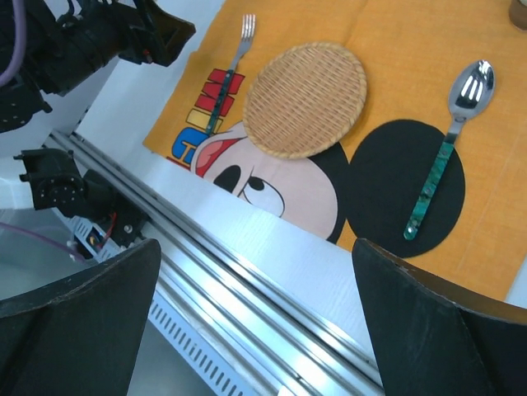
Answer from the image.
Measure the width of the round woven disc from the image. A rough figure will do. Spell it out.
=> eighteen centimetres
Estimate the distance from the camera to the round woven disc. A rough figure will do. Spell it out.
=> forty-seven centimetres
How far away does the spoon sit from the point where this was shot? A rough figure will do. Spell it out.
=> thirty-five centimetres
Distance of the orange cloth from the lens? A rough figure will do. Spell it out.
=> forty-one centimetres
